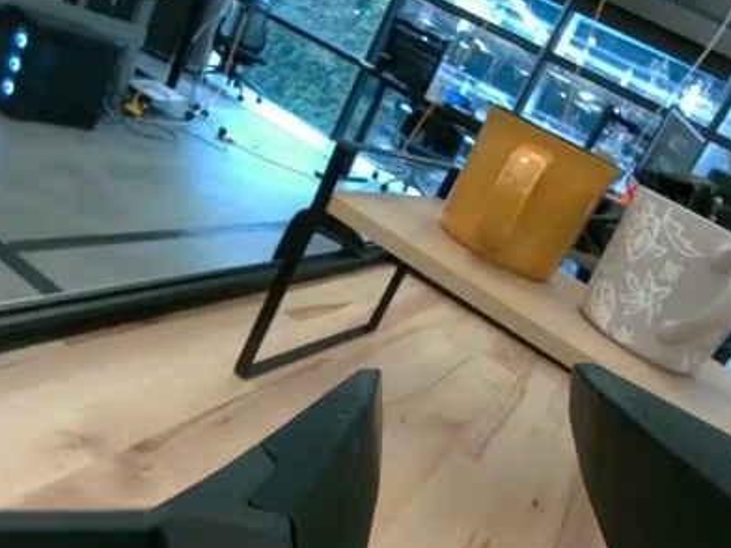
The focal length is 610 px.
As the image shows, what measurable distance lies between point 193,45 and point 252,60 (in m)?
0.627

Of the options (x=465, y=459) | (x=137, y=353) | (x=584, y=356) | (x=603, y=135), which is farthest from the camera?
(x=603, y=135)

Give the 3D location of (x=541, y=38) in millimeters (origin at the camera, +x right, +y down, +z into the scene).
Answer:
(1204, -1604, 4047)

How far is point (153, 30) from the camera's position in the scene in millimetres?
3959

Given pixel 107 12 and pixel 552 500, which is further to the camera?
pixel 107 12

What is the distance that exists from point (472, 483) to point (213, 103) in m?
4.856

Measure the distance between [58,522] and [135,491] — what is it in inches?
11.65

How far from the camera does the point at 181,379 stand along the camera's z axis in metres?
0.397

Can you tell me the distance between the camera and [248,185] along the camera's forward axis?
3.764 metres

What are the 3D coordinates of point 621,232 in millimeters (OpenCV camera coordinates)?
(163, -27, 371)

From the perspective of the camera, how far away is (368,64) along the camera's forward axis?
444.5cm

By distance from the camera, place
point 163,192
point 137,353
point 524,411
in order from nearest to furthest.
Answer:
1. point 137,353
2. point 524,411
3. point 163,192

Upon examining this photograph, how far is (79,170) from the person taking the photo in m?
2.850

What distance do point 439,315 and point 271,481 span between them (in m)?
0.670

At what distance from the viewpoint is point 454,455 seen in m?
0.453

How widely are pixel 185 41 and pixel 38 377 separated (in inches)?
166.15

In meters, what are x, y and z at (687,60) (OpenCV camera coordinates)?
(2.095, -1.391, 3.775)

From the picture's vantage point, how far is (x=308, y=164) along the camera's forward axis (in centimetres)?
467.1

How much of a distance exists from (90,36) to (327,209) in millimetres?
3256

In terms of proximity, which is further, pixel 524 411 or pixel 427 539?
pixel 524 411

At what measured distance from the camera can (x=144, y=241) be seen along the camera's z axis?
97.96 inches

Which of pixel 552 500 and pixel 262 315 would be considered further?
pixel 552 500

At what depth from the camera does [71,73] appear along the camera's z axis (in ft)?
10.349
